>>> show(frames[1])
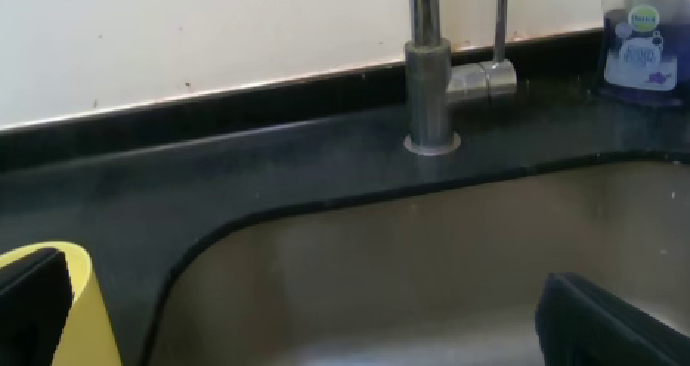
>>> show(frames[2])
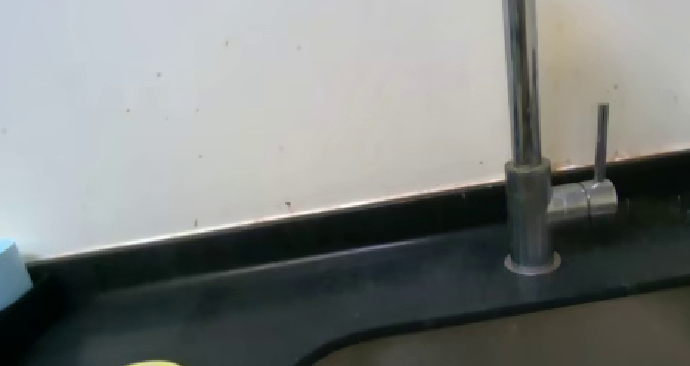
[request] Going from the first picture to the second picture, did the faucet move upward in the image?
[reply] no
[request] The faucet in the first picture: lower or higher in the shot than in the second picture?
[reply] higher
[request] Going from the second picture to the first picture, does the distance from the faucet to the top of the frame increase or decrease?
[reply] decrease
